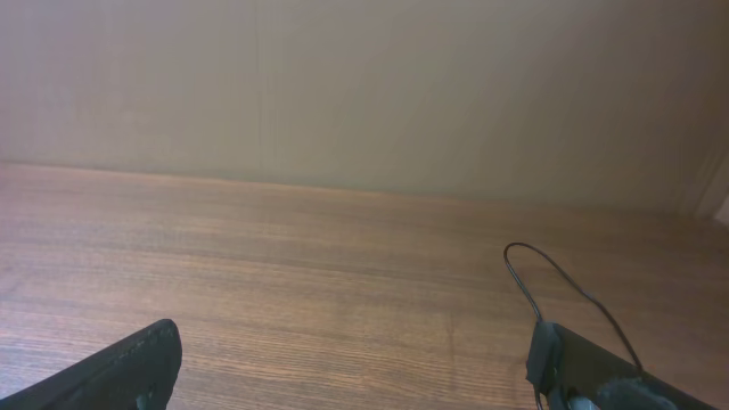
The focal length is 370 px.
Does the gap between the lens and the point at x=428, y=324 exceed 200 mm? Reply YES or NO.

YES

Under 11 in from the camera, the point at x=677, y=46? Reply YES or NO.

NO

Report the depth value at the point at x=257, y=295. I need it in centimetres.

38.6 cm

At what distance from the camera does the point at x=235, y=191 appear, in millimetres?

616 mm

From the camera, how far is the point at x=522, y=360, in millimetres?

325 mm

